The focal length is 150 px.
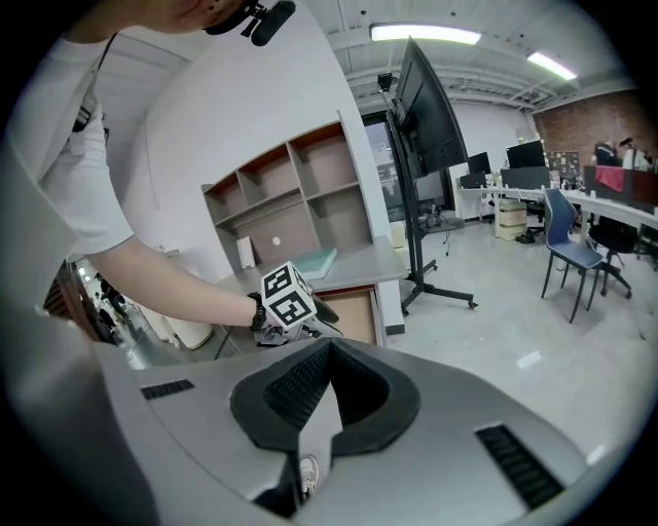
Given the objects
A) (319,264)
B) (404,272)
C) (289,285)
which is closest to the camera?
(289,285)

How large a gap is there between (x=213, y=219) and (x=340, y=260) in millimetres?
828

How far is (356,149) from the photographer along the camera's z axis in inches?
25.15

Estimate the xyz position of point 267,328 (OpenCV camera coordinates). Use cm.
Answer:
(-12.5, 13.4, 27.6)

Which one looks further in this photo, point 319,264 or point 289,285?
point 319,264

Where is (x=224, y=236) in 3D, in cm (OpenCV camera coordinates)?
(-68.6, -15.0, 87.2)

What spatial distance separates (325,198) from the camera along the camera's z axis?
2.492 ft

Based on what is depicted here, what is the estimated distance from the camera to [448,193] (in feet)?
9.020

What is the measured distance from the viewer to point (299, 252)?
0.906 metres

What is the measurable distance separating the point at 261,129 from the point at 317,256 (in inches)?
30.54

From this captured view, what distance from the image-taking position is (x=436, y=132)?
54.9 cm

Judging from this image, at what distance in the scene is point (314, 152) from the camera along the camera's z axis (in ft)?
2.232

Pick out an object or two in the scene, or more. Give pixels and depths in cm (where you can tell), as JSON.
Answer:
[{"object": "drawer", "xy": [354, 314], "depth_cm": 49.4}, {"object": "wheeled stand", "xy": [413, 247]}]

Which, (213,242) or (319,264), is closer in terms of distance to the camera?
(319,264)

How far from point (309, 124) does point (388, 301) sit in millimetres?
1093

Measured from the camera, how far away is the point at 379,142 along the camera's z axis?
107.30 inches

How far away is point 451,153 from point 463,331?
1.065 m

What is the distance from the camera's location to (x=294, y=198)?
2.558 ft
